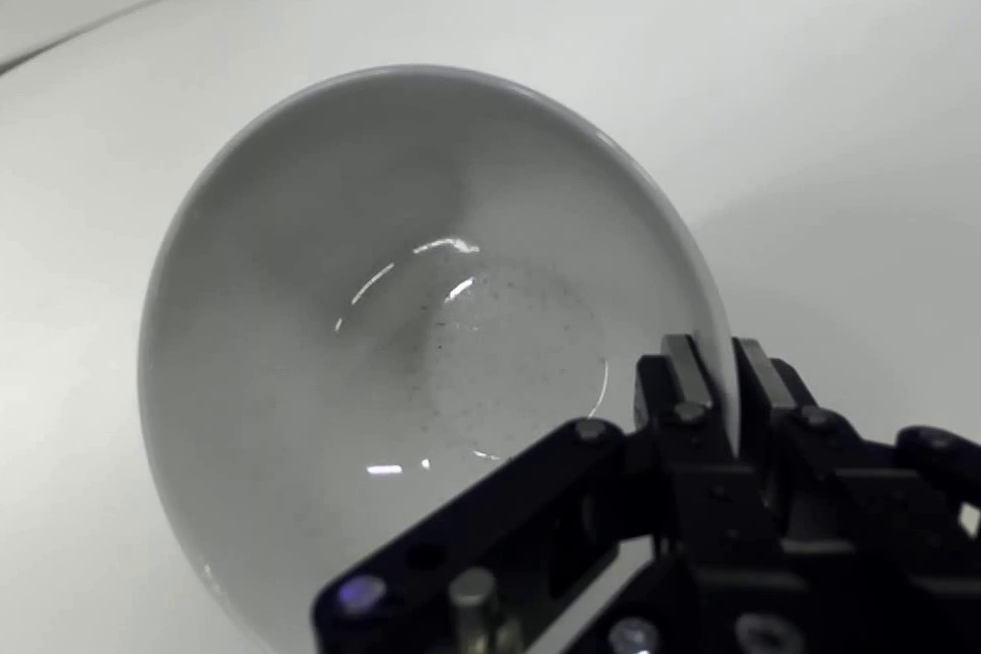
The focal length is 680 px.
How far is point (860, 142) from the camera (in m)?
0.31
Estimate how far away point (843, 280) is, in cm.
30.3
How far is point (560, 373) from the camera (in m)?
0.22
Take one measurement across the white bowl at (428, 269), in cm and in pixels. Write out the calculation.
Actual size ≈ 14.5 cm
Edge pixels: (153, 469), (647, 177)
Size in pixels = √((647 − 153)² + (469 − 177)²) = 574 px
